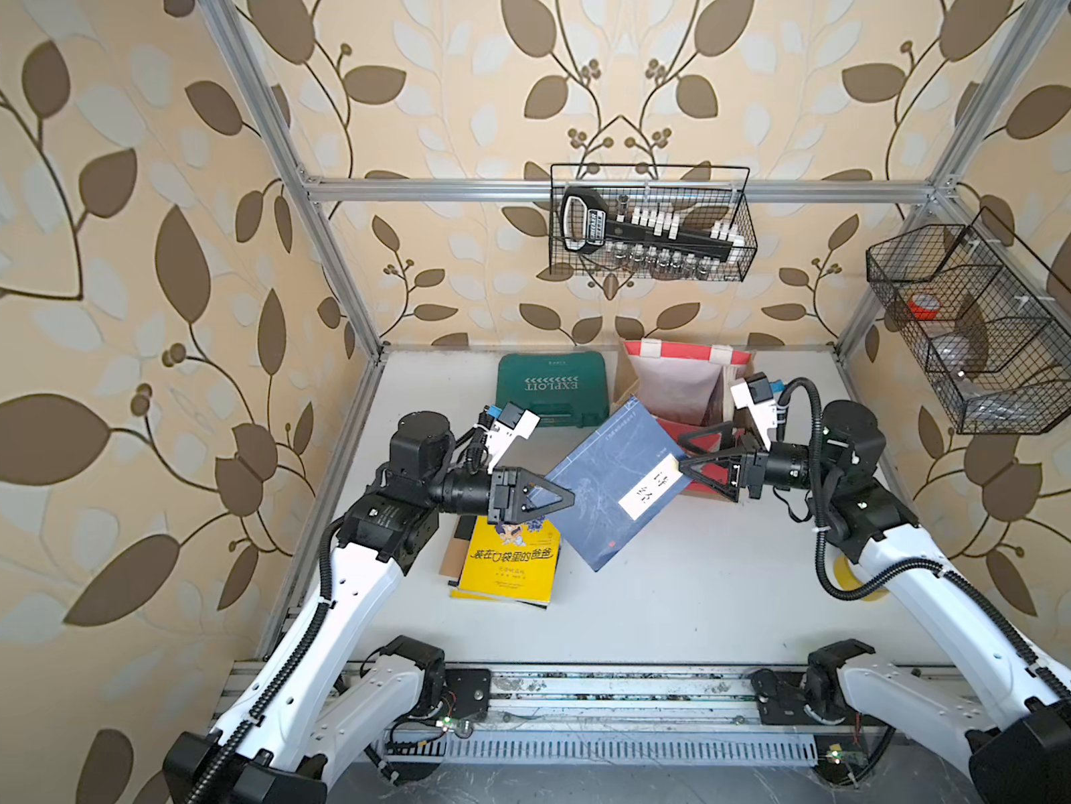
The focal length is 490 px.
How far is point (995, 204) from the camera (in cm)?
79.6
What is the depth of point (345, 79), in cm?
80.8
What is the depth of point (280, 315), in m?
0.91
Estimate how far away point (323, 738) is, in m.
0.48
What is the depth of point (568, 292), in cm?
112.7
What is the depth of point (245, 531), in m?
0.81
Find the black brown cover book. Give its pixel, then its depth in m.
(452, 562), 0.791 m
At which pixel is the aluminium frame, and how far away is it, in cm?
(317, 190), 92.4 cm
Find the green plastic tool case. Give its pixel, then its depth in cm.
(569, 388), 107.8 cm
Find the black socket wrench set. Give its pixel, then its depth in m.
(648, 234), 0.845 m
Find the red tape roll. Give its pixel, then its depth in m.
(922, 305), 0.818 m
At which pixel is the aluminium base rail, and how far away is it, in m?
(571, 713), 0.737 m
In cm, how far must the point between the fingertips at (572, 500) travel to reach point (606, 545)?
6.9
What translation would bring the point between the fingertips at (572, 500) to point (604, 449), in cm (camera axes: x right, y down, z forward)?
4.0, -6.2, 0.8
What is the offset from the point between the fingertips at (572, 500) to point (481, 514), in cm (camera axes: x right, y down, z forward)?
-10.7, 1.0, -2.6
